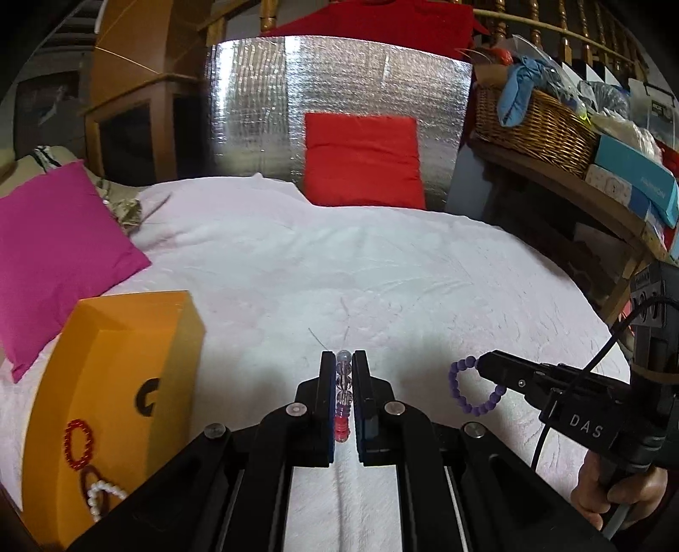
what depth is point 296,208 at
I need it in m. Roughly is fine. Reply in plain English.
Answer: The camera sees point 296,208 at a depth of 0.59 meters.
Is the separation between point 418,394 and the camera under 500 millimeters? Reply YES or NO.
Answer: YES
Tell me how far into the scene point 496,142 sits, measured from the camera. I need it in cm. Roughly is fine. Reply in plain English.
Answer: Along the camera's viewing axis, point 496,142 is 62 centimeters out.
